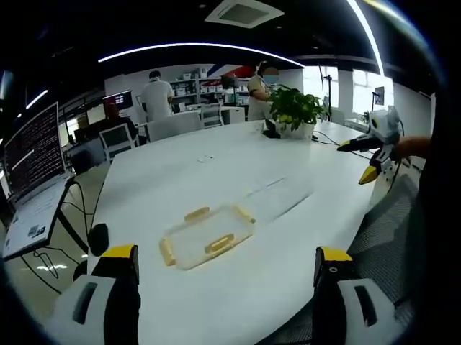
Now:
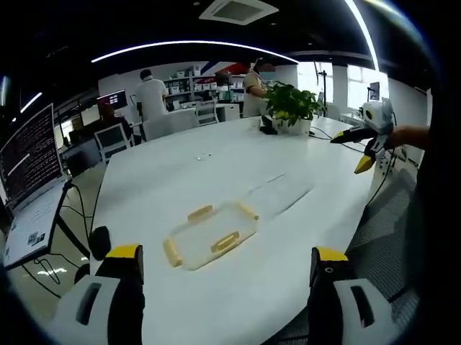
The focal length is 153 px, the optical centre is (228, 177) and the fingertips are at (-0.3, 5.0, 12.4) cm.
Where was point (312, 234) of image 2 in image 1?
[311, 239]
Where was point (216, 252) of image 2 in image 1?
[210, 253]
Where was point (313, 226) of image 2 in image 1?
[313, 230]
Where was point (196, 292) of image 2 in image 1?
[188, 292]
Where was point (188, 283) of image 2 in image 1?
[183, 283]
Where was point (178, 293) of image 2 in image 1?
[171, 292]
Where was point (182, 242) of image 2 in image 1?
[178, 242]
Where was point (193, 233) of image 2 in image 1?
[189, 233]
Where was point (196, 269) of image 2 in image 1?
[190, 268]
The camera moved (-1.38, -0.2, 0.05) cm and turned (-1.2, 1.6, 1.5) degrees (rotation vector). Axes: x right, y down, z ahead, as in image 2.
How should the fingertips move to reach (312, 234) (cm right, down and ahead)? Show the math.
Same point in image 1: (311, 239)
Lens distortion: too large to triangulate
Estimated depth ≈ 26.5 cm
Right of the camera ≈ 17.6 cm
Down from the camera ≈ 11.8 cm
From the fingertips = (right, down, depth) - fingertips = (17.6, 11.8, 26.5) - (-0.3, 5.0, 12.4) = (17.9, 6.8, 14.1) cm
Between the fingers? no
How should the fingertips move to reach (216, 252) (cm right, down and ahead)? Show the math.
Same point in image 1: (210, 253)
Lens distortion: small
With the camera's turn undone = (210, 253) rotated by (1.2, -1.6, -1.5) degrees = (208, 250)
Parallax in x = 208 - 216 = -8 px, too small to triangulate
Estimated depth ≈ 24.3 cm
Right of the camera ≈ -2.0 cm
Down from the camera ≈ 13.0 cm
From the fingertips = (right, down, depth) - fingertips = (-2.0, 13.0, 24.3) - (-0.3, 5.0, 12.4) = (-1.7, 8.0, 11.9) cm
Between the fingers? no
